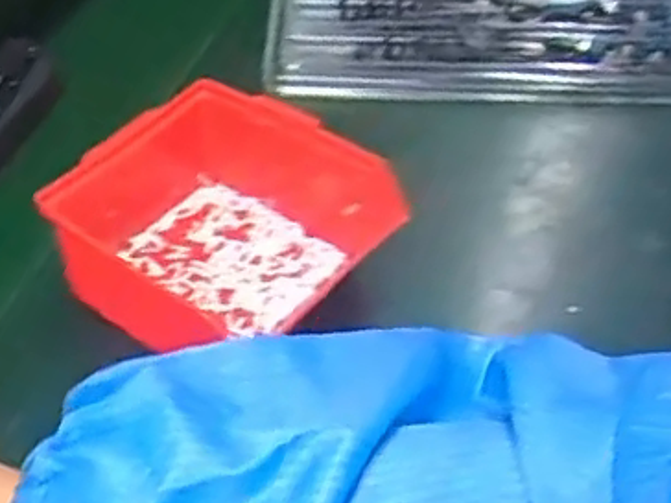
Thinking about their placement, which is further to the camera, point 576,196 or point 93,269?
point 576,196

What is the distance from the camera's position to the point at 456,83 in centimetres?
62.3

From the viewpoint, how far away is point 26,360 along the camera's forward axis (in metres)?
0.50

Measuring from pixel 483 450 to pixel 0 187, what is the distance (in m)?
0.31

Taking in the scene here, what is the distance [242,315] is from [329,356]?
89mm

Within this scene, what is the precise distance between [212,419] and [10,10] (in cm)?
85.7

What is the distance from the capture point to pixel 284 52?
0.64 metres

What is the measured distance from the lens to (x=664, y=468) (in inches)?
12.79

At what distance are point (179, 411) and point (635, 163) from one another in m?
0.36

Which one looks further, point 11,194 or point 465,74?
point 465,74

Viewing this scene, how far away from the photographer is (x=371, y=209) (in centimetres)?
50.3

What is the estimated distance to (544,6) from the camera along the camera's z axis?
667 millimetres

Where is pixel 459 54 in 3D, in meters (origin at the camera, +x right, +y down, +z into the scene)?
(0.073, -0.117, 0.622)

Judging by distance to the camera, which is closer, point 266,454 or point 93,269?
point 266,454

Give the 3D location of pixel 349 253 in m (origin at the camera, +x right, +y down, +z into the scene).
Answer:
(0.007, 0.001, 0.520)

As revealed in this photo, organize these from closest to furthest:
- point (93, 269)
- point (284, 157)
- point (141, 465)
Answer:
point (141, 465) < point (93, 269) < point (284, 157)

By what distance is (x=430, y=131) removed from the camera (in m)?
0.63

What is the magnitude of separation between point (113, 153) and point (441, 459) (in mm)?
225

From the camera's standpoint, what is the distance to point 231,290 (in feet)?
1.68

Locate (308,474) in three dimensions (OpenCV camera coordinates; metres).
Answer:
(-0.010, 0.079, 0.365)

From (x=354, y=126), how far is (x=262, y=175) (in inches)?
4.56

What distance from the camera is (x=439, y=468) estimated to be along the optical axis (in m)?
0.38

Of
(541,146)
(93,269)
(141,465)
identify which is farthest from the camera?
(541,146)
